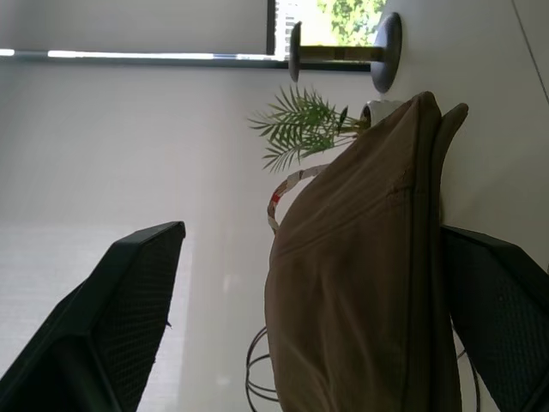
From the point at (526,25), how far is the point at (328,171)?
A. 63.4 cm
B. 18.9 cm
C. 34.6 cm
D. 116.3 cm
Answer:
C.
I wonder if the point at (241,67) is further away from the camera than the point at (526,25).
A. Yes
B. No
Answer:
A.
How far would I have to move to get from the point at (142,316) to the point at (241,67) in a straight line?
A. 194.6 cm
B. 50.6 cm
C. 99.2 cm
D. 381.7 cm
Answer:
C.
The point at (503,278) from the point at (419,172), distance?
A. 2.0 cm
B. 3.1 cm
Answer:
B.
